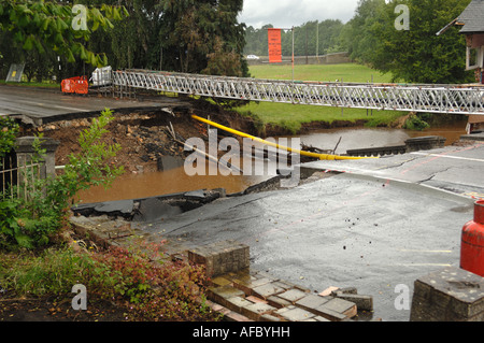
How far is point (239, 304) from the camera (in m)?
5.52
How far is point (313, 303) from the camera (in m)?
5.43
